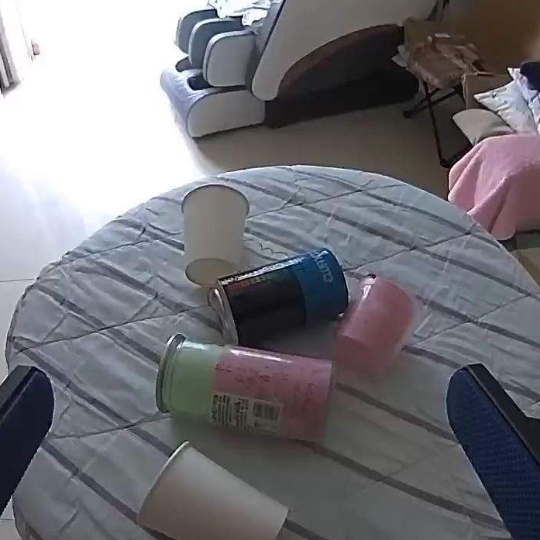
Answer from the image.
Question: To drag the pink cup at x=374, y=324 away from the white paper cup at x=213, y=506, should I pull it rightward in the picture?
Answer: yes

Question: Is it wrong to say that the green-and-pink cup at x=246, y=392 sits right of the pink cup at x=374, y=324 from the camera's point of view?
Answer: yes

Question: If the picture loses rows of pixels from its top, does the white paper cup at x=213, y=506 outlast the black-and-blue cup at x=281, y=293?
Answer: yes

Question: If the robot collected items in top-down order as shown in the photo, which of the black-and-blue cup at x=281, y=293 or the green-and-pink cup at x=246, y=392 would be collected later?
Answer: the green-and-pink cup

Question: If the photo is cropped starting at the lower edge, would the pink cup at x=374, y=324 be removed before the white paper cup at x=213, y=506?
Answer: no

